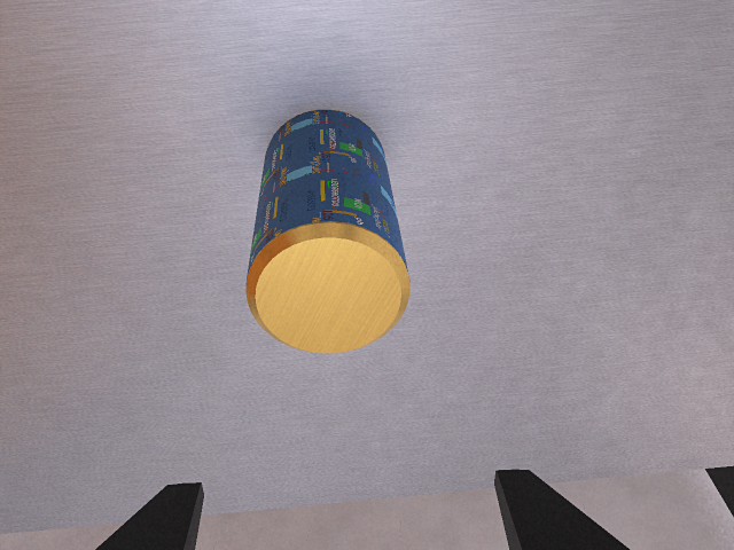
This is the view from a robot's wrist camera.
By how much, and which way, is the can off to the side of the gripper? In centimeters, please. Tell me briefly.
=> Something like 0.6 cm to the left.
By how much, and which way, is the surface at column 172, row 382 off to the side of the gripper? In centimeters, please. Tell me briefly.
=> Something like 11.9 cm to the left.
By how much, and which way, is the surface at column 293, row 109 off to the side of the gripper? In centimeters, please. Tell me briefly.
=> Something like 2.4 cm to the left.
